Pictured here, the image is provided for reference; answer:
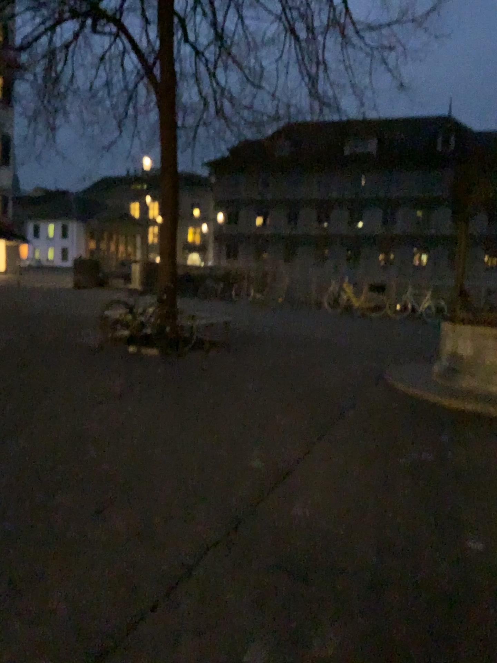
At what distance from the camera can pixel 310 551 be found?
2.60 meters

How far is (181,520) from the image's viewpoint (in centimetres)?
282

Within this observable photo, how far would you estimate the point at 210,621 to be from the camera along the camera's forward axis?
81.0 inches

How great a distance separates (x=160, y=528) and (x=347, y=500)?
1.12 meters

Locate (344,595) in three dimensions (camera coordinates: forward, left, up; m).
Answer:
(2.26, -0.39, -1.10)

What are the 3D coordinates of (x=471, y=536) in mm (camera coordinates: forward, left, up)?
(2895, -1162, -1101)

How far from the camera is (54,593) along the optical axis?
2156mm

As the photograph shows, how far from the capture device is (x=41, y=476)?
322 centimetres

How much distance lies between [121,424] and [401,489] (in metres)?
2.12

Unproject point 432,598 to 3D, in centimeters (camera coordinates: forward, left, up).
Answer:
(231, -76, -113)

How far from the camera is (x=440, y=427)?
496 centimetres

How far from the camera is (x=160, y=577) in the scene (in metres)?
2.31

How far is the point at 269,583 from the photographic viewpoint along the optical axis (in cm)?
233

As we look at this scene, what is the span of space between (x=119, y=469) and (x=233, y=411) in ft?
5.40

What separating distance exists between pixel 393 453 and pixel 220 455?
4.32 feet

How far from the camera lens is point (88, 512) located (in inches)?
111
